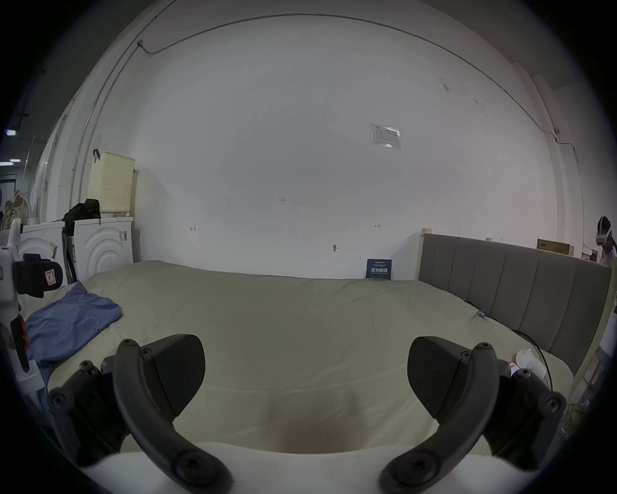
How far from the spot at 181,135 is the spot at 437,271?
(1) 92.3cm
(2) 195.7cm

2

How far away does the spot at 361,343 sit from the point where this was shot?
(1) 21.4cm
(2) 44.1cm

2

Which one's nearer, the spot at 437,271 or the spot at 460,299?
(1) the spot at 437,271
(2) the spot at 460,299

2

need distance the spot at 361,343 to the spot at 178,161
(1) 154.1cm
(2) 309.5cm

1

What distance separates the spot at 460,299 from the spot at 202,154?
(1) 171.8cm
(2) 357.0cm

1

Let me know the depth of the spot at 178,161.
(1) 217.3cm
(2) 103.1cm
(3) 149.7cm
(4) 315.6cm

2

